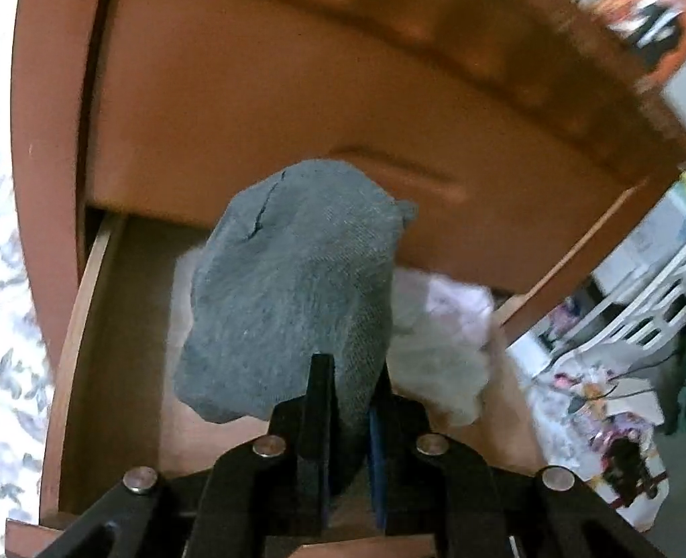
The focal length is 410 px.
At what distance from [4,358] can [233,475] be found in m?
0.459

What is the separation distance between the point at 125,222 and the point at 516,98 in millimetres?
312

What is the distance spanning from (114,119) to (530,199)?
27.5 cm

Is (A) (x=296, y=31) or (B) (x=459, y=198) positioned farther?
(B) (x=459, y=198)

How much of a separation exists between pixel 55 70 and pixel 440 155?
8.65 inches

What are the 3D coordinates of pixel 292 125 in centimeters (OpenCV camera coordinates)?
(-2.7, -8.1, 20.5)

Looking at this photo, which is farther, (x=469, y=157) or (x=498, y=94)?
(x=469, y=157)

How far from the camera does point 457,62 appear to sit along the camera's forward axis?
18.6cm

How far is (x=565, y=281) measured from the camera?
0.357 meters

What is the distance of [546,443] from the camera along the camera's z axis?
63.6cm

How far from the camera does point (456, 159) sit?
23.9 centimetres

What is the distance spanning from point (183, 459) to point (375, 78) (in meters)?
0.258

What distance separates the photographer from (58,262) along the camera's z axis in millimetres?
236

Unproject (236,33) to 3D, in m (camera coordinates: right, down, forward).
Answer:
(-0.049, -0.112, 0.160)

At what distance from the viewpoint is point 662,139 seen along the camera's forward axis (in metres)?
0.231

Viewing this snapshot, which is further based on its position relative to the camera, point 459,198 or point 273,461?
point 459,198

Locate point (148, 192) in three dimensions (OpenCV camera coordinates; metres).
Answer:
(-0.115, -0.050, 0.221)

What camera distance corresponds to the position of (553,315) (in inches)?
36.71

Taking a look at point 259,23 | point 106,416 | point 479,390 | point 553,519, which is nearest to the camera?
point 553,519

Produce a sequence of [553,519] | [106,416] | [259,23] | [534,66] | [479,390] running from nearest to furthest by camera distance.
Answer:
[553,519] → [259,23] → [534,66] → [106,416] → [479,390]

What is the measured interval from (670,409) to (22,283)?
1.258 m

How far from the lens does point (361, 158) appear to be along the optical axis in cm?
23.0

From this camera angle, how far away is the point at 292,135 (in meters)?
0.210
